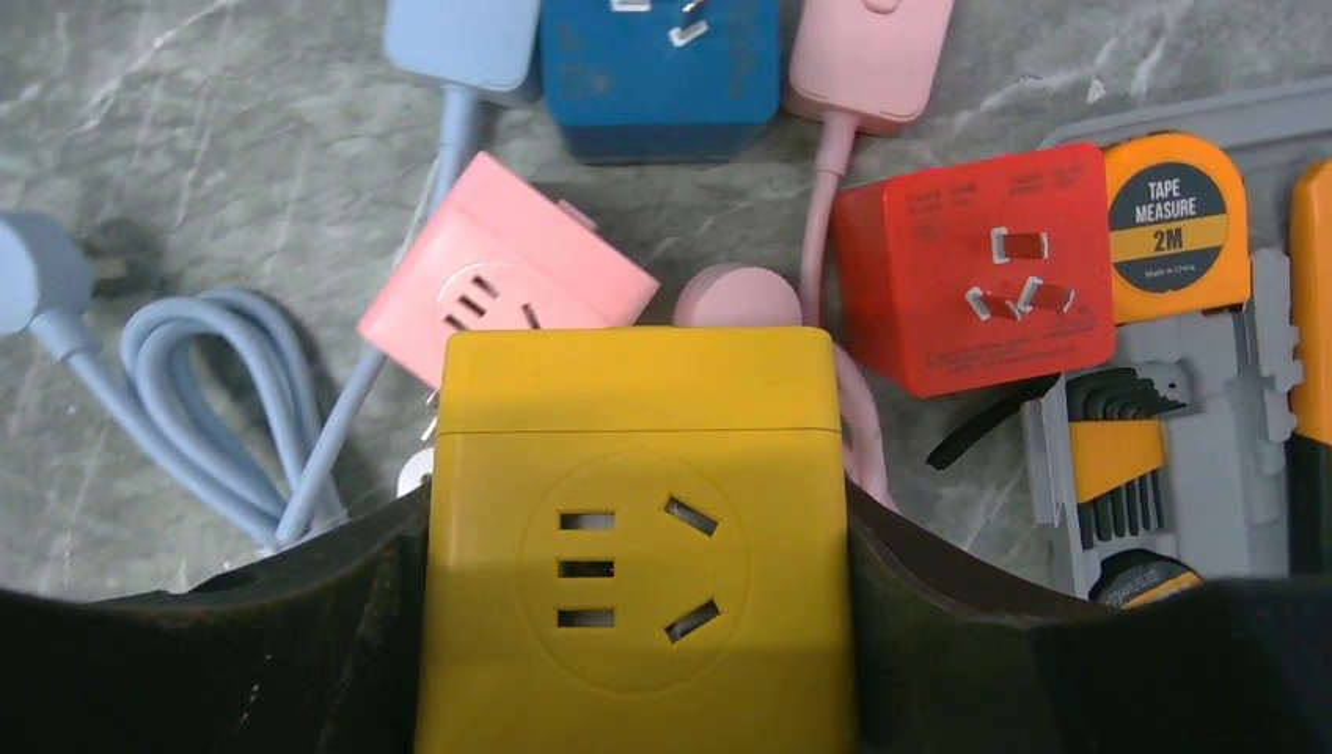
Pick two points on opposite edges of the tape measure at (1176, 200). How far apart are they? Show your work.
True size: about 5.6 cm
Endpoints: (1173, 132), (1183, 311)
Size in the image = sqrt((1183 - 1173)^2 + (311 - 132)^2) = 179 px
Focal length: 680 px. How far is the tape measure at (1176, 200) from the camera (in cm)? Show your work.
Depth = focal length * true size / size in the image = 680 * 5.6 / 179 = 21.3 cm
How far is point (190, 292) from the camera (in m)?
0.23
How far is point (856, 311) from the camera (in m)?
0.22
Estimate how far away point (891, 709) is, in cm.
7.6
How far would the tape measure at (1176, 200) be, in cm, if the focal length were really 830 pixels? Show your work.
Depth = focal length * true size / size in the image = 830 * 5.6 / 179 = 26.0 cm
